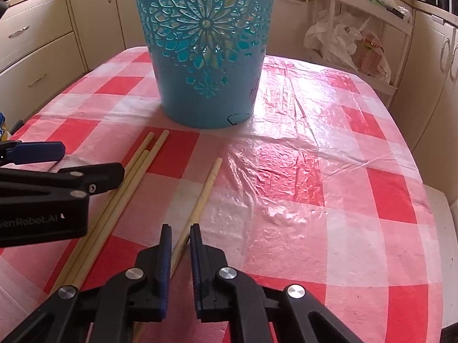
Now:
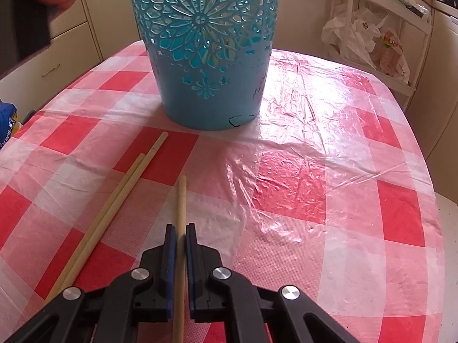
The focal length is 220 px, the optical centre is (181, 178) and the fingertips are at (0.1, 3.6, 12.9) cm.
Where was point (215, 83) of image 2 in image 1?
[216, 83]
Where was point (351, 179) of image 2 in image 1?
[343, 167]
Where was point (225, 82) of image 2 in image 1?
[225, 82]
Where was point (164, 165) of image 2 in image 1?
[169, 161]
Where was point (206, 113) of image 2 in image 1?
[205, 112]
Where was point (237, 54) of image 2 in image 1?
[237, 56]
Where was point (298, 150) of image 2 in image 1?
[292, 143]
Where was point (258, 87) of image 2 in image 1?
[254, 87]
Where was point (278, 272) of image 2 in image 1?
[288, 251]
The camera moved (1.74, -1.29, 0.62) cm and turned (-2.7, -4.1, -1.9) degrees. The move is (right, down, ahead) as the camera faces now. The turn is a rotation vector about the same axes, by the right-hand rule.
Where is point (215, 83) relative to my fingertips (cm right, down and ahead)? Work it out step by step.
Match in image 1: (216, 83)
Lens distortion: small
Without the rotation = (216, 83) rotated by (2.7, 4.1, 1.9) degrees = (237, 70)
Disparity in x = 237 - 215 = 22 px
Pixels from centre = 237 - 181 = 56 px
Depth = (focal length * move right - pixels from centre * move ahead) / disparity = (220 * 1.74 - 56 * 0.62) / 22 = (382.8 - 34.72) / 22 = 348.08 / 22 = 15.8 cm
Right of the camera ≈ 2.6 cm
Down from the camera ≈ -7.4 cm
Offset = (right, down, depth) - fingertips = (2.6, -7.4, 15.8) - (0.1, 3.6, 12.9) = (2.5, -11.0, 2.9) cm
Is that point where the fingertips would close? no
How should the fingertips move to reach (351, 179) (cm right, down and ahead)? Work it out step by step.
Match in image 1: (343, 167)
Lens distortion: large, but it has little effect on this depth
Without the rotation = (343, 167) rotated by (2.7, 4.1, 1.9) degrees = (370, 162)
Disparity in x = 370 - 351 = 19 px
Pixels from centre = 370 - 181 = 189 px
Depth = (focal length * move right - pixels from centre * move ahead) / disparity = (220 * 1.74 - 189 * 0.62) / 19 = (382.8 - 117.18) / 19 = 265.62 / 19 = 14.0 cm
Right of the camera ≈ 14.0 cm
Down from the camera ≈ 0.1 cm
Offset = (right, down, depth) - fingertips = (14.0, 0.1, 14.0) - (0.1, 3.6, 12.9) = (13.9, -3.5, 1.1) cm
Is that point where the fingertips would close? no
